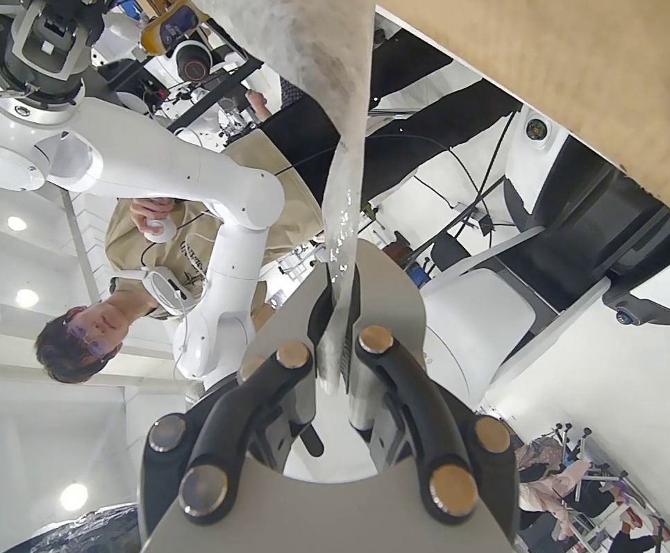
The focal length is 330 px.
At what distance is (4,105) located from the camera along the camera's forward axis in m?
0.25

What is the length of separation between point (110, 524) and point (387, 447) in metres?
0.56

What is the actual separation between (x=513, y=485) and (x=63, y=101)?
0.39m

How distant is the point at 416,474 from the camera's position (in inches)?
2.51

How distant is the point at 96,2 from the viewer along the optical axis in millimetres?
215

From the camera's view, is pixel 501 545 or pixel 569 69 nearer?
pixel 501 545

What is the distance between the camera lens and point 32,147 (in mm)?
292

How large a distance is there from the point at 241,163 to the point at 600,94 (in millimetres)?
890

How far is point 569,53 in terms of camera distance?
100mm

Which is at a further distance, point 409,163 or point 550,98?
point 409,163

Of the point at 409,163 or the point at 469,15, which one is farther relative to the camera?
the point at 409,163

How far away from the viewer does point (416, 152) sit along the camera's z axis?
3.327ft

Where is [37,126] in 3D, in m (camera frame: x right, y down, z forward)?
(-0.262, -0.129, 0.277)

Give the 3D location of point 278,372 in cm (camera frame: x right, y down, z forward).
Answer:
(-1.4, 2.4, 8.3)

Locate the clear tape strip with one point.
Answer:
[298,17]

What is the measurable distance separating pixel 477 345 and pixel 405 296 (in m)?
0.53

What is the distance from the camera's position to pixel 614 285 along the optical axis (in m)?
0.81

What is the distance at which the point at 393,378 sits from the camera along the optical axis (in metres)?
0.08
